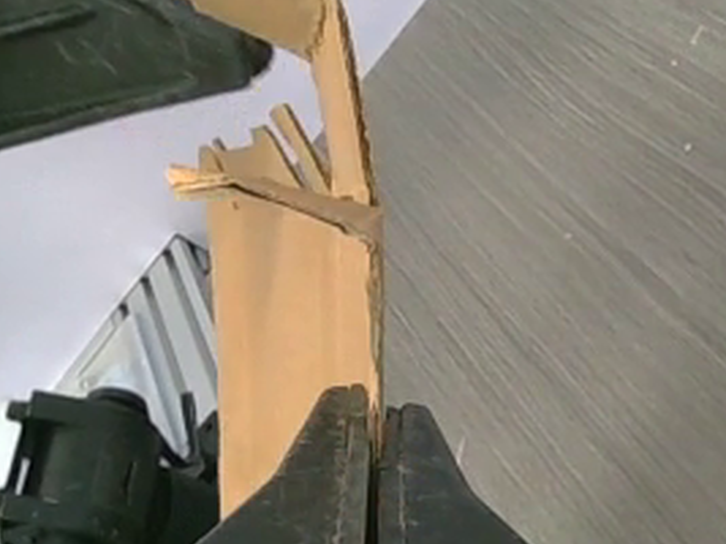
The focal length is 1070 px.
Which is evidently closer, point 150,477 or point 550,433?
point 550,433

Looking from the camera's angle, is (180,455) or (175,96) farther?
(180,455)

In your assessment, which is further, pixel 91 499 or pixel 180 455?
pixel 180 455

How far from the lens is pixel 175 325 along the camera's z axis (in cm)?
79.2

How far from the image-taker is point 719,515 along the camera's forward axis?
0.40 metres

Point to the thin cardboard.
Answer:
(297, 360)

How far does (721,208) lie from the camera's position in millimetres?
467

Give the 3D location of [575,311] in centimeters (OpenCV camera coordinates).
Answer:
(10.1, 1.9, 50.5)

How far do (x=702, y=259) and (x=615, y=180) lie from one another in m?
0.08

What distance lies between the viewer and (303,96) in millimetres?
814

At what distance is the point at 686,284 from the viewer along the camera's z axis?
462 millimetres

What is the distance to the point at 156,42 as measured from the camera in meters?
0.23

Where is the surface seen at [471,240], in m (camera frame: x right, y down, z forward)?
(0.060, -0.017, 0.582)

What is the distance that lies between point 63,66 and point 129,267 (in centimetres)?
64.0

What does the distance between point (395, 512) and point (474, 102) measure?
558mm

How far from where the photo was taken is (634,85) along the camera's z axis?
542mm

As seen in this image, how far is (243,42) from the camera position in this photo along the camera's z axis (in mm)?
228

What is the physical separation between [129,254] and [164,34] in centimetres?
64.4
